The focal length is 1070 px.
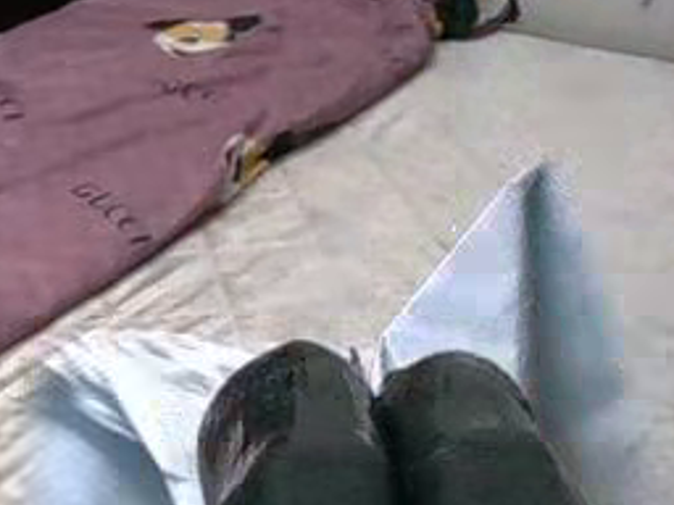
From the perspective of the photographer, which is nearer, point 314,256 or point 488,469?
point 488,469

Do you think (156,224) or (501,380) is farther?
(156,224)

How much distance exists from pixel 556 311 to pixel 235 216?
832mm

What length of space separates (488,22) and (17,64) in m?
0.57

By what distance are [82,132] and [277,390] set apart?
0.98m

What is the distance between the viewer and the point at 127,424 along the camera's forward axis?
122 millimetres

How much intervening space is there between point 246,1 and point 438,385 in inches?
50.98

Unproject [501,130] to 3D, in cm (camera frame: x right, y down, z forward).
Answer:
(16.6, -12.2, 111.4)

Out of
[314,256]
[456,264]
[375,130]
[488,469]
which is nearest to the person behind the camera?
[488,469]

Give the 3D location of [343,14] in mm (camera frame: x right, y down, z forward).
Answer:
(6, -283, 1316)

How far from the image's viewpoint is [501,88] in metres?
1.22

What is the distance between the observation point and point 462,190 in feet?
3.26

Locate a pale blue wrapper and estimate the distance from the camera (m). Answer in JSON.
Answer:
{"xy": [117, 435], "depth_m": 0.121}

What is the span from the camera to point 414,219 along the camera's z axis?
0.95 metres

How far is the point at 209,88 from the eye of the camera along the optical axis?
1.13m

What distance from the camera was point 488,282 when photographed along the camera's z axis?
0.391 ft

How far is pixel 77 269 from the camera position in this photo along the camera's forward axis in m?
0.84

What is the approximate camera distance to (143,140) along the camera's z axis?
1.02 m
